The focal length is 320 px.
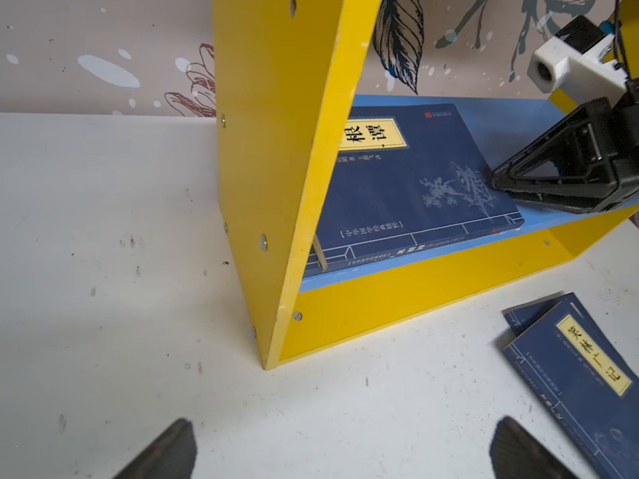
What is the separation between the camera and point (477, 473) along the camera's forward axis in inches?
11.18

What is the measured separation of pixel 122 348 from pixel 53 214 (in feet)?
0.558

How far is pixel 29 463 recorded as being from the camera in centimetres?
23.8

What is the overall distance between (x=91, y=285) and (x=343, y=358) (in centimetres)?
25.3

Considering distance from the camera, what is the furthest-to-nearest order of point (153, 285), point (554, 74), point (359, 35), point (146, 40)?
point (146, 40) > point (153, 285) > point (554, 74) > point (359, 35)

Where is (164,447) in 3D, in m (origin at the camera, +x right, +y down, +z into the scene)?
(-0.038, 0.049, 0.082)

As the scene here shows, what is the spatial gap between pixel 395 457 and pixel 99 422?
0.806 feet

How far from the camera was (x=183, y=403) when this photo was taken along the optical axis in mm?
277

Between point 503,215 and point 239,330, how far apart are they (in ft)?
0.877

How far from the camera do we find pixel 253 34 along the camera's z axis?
0.553 feet

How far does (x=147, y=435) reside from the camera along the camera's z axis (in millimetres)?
259

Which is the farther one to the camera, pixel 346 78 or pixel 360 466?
pixel 360 466

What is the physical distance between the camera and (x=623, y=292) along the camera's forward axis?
475 mm

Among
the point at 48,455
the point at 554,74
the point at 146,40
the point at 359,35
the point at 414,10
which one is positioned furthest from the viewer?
the point at 414,10

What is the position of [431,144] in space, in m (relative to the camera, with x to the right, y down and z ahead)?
(0.103, -0.081, 0.288)

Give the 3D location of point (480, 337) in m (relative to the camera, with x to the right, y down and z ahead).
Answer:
(0.197, 0.112, 0.374)

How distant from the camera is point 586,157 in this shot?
231 mm

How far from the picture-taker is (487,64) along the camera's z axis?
630 mm

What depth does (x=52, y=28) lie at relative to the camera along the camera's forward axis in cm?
40.3

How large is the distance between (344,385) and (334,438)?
1.78 inches

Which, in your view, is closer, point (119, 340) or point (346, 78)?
point (346, 78)

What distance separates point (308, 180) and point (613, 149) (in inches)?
9.37

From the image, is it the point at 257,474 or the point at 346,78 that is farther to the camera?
the point at 257,474
